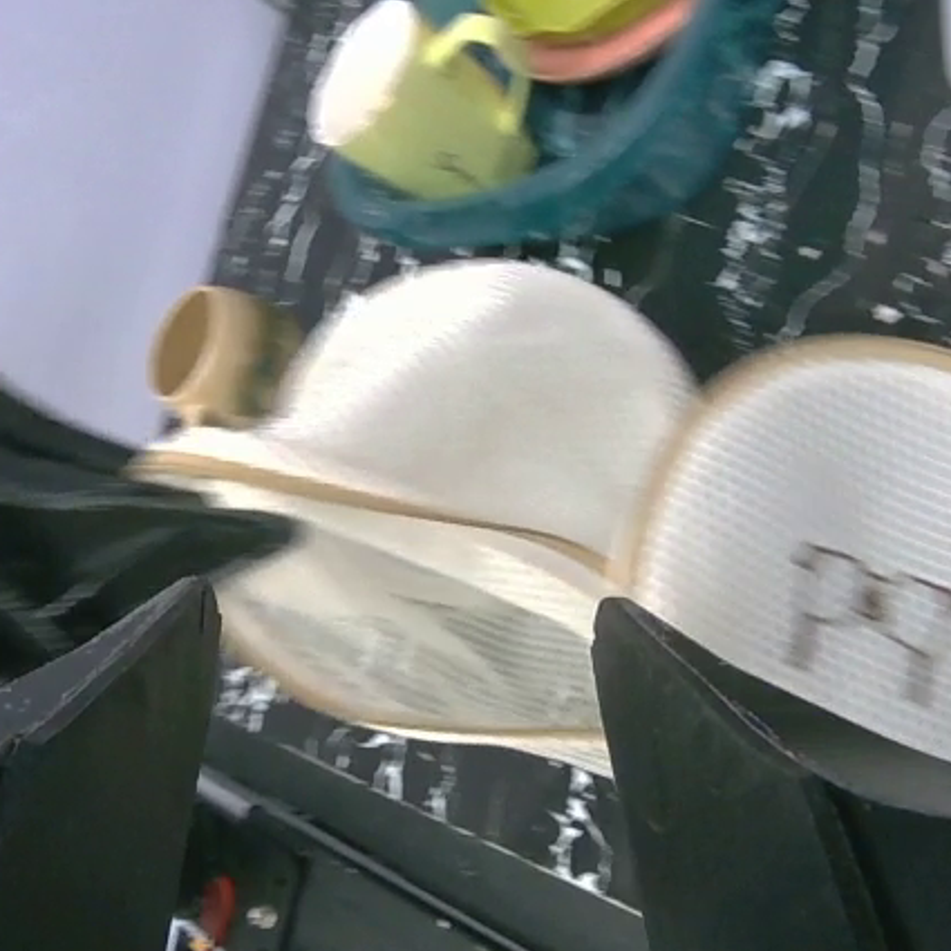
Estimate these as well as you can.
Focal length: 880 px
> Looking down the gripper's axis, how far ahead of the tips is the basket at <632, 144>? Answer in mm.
The basket at <632, 144>: 264 mm.
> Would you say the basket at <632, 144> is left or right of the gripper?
Hmm, right.
